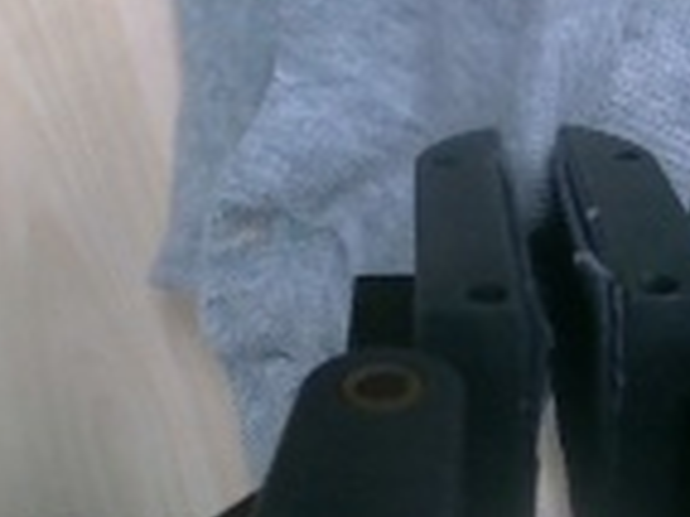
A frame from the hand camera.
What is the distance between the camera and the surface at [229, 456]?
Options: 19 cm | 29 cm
29 cm
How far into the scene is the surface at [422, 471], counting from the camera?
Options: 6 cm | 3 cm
6 cm
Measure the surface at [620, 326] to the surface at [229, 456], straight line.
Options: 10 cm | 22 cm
22 cm
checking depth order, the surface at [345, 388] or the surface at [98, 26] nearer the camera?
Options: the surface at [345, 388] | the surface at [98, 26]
the surface at [345, 388]
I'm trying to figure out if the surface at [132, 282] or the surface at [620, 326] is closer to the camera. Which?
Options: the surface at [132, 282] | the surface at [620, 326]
the surface at [620, 326]
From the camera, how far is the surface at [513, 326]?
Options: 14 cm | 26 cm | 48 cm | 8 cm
8 cm
